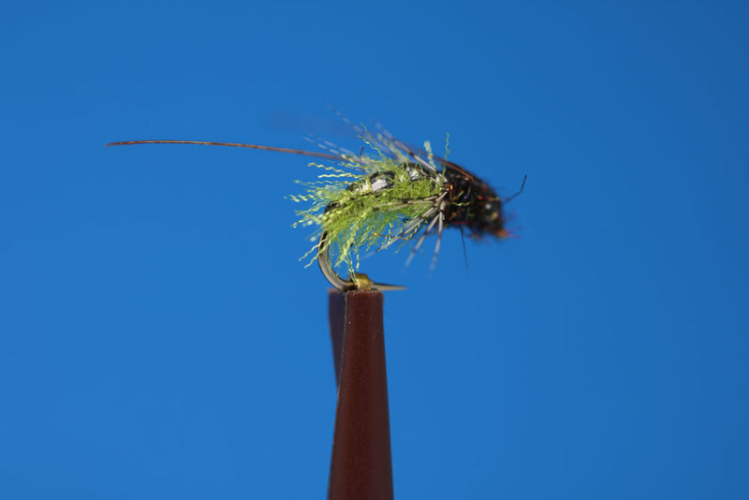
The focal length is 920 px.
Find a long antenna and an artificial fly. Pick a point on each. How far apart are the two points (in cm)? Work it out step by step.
Long antenna: pixel (229, 145), depth ≈ 5.7 cm
Artificial fly: pixel (385, 200), depth ≈ 6.4 cm
Difference in the image plane ≈ 1.0 cm
Depth difference = 6.4 − 5.7 = 0.7 cm
Distance = √(difference in the image plane² + depth difference²) = √(1.0² + 0.7²) = 1.2 cm
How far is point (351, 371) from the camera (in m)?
0.061
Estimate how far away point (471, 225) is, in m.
0.066
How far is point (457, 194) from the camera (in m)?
0.065
